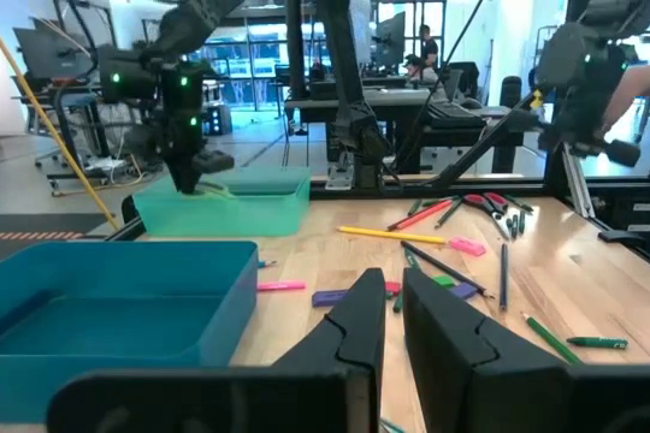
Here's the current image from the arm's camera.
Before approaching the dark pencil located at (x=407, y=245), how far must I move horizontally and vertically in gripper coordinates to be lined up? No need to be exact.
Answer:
Right 0.06 m, down 0.17 m.
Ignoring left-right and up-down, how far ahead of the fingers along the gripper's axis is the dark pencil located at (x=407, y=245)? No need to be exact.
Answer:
0.41 m.
